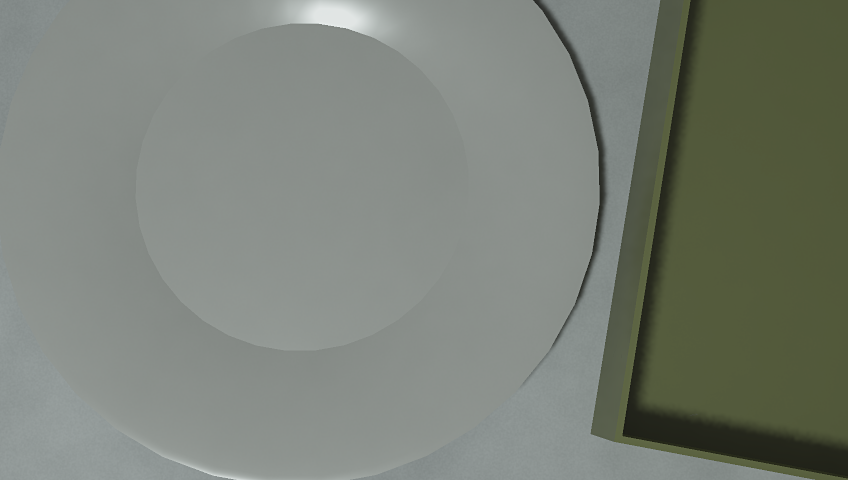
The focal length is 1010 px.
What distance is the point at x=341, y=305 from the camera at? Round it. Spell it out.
thirty-four centimetres
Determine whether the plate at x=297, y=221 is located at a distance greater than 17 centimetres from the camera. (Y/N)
Y
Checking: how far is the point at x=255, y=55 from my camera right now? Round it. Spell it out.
thirty-five centimetres
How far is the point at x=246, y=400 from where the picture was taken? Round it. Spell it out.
thirty-three centimetres
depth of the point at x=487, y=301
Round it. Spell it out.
thirty-three centimetres
